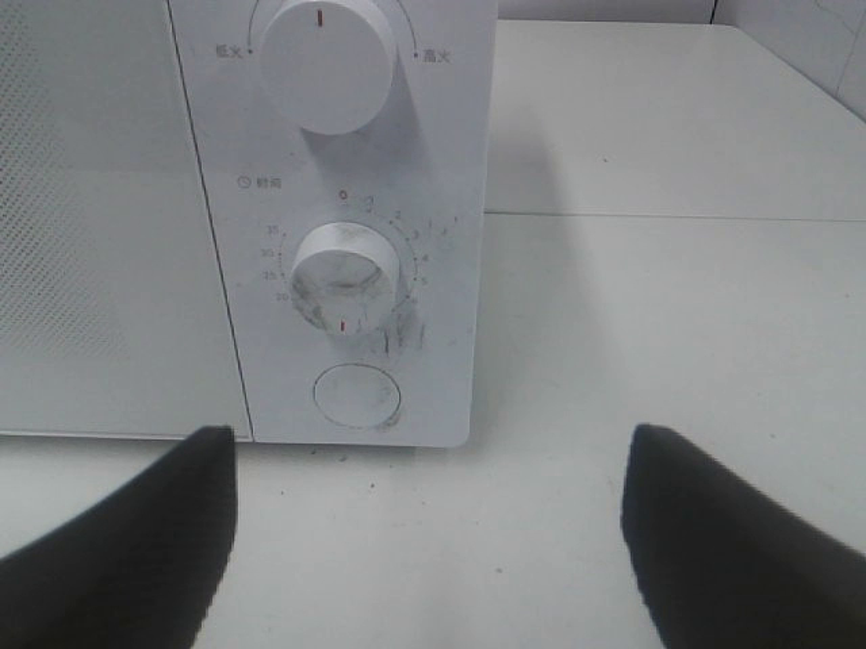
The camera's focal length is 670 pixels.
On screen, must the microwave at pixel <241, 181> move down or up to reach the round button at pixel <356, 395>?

down

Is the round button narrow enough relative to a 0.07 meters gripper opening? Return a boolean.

True

